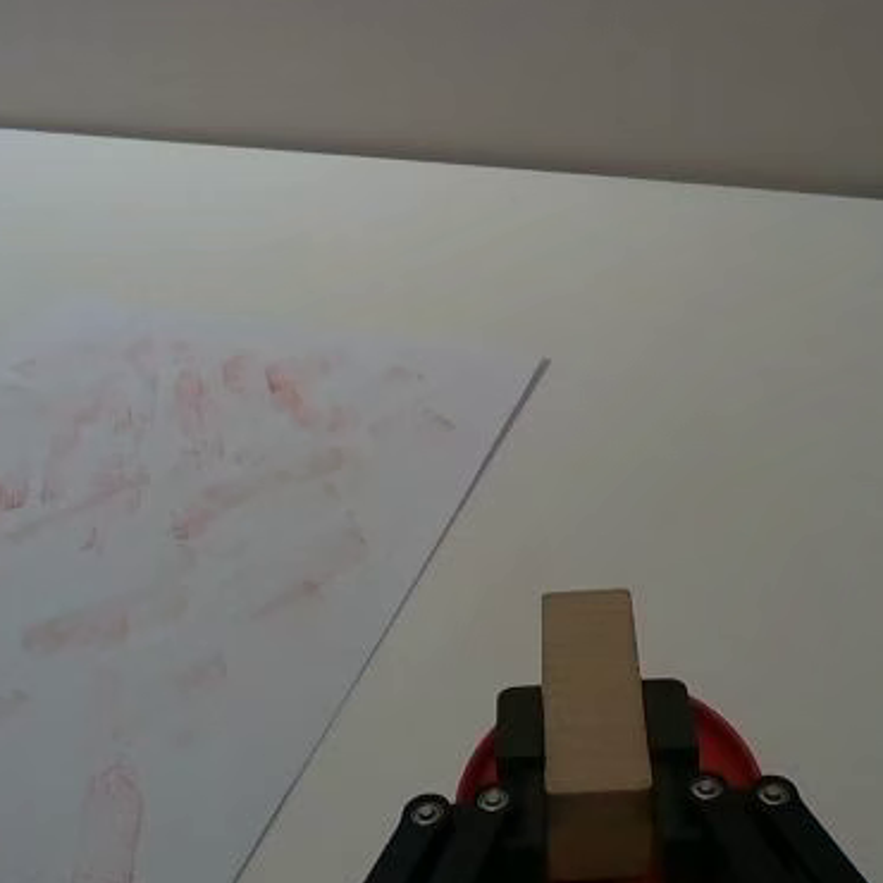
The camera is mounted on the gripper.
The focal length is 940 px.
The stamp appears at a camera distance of 166 millimetres.
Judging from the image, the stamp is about 53 millimetres long.
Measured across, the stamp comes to 18 millimetres.
